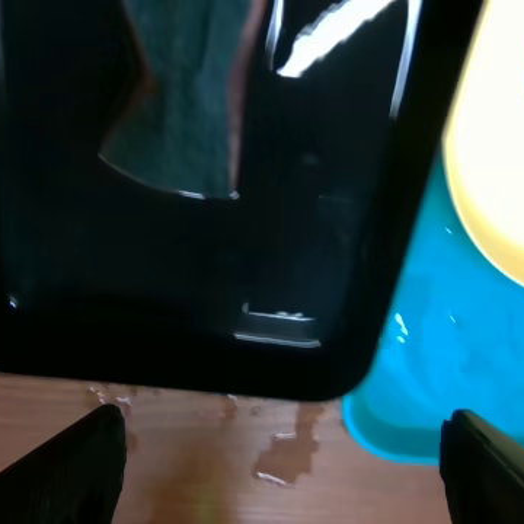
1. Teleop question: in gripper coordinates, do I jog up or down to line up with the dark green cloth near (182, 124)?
up
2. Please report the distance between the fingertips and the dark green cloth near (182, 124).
4.9 inches
